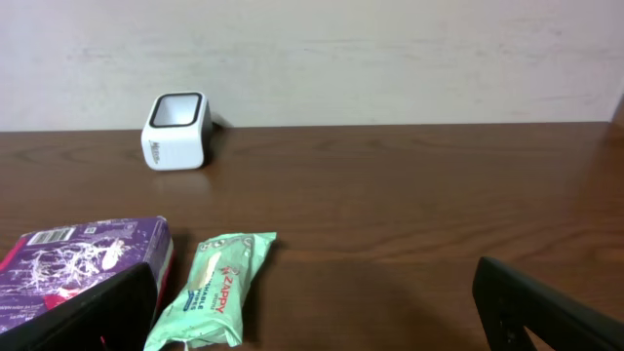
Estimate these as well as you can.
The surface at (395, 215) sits 37.6 cm from the camera.
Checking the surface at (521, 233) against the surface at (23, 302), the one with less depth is the surface at (23, 302).
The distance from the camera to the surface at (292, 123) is 60.5 cm.
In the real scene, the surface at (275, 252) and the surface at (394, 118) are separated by 37.8 cm, point to point.
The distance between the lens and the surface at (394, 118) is 59.5 cm.
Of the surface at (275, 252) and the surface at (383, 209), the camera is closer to the surface at (275, 252).
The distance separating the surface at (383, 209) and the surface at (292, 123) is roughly 28.6 cm.
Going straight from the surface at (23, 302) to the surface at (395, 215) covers 34.2 cm.
